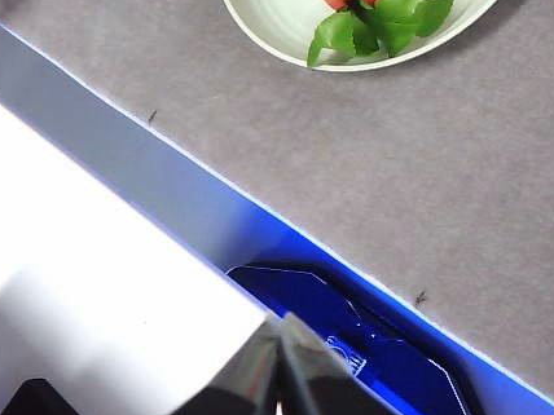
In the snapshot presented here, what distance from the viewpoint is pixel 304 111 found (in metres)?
0.374

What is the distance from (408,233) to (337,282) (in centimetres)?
72.8

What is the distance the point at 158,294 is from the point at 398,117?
0.618 feet

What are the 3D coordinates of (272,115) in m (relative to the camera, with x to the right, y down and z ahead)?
(-0.003, -0.060, 0.381)

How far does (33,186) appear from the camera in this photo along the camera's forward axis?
43.2 centimetres

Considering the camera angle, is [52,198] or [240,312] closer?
[240,312]

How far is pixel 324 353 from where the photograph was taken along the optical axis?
4.36 inches

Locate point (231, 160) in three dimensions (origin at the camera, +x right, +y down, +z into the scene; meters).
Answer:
(-0.030, -0.031, 0.383)

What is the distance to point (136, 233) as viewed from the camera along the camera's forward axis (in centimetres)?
39.4

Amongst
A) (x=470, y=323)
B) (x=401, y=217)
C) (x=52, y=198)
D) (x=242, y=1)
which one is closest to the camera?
(x=470, y=323)

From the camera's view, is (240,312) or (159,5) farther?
(159,5)

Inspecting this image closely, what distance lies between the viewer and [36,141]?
0.441 m

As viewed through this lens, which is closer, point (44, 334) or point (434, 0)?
point (434, 0)

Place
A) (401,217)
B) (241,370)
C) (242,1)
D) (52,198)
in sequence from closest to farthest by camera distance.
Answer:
(241,370), (401,217), (242,1), (52,198)

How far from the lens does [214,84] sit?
15.76 inches

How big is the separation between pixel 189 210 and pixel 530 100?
3.265ft

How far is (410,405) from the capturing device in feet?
3.030

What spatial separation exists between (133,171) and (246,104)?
39.15 inches

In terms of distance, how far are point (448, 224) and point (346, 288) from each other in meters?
0.721

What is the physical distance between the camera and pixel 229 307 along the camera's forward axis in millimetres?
360

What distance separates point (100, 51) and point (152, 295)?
0.623 ft

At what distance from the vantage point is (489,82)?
1.112ft

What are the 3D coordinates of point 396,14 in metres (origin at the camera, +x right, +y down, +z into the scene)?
(0.068, -0.110, 0.337)
